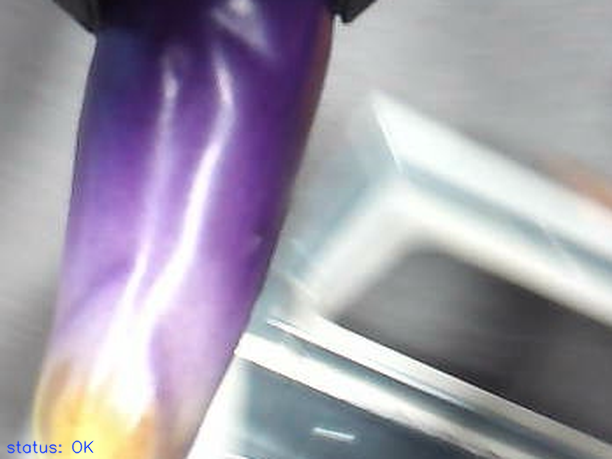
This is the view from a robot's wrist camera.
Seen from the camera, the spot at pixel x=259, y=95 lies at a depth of 98mm.
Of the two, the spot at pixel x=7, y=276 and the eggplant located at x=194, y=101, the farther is the spot at pixel x=7, y=276.
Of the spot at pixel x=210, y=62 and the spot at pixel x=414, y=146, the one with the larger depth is the spot at pixel x=414, y=146.
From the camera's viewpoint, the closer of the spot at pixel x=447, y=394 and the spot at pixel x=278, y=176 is the spot at pixel x=278, y=176.
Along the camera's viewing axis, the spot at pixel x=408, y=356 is 465mm out.
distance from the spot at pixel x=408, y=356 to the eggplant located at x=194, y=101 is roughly 386mm
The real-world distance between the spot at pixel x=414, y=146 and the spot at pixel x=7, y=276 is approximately 239mm.
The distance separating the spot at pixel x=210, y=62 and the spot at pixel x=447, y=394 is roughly 378mm.
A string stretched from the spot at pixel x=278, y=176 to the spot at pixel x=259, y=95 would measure 12mm.
